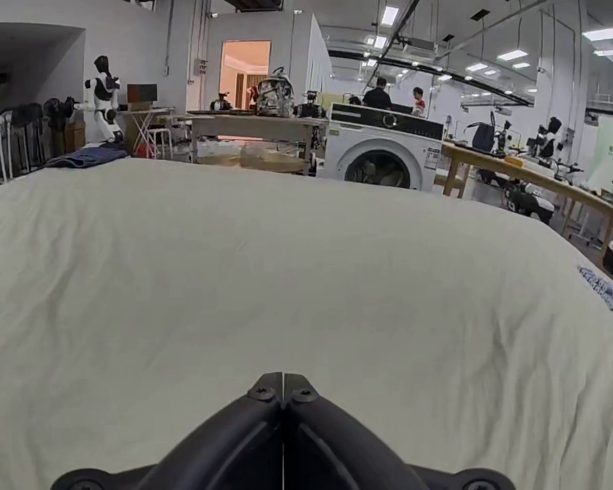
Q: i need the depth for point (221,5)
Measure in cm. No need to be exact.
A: 495 centimetres.
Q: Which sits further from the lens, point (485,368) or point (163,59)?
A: Point (163,59).
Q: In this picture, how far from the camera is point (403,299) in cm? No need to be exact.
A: 37 centimetres.
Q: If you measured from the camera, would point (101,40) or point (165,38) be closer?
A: Point (101,40).
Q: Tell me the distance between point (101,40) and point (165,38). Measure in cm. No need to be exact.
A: 166 centimetres.
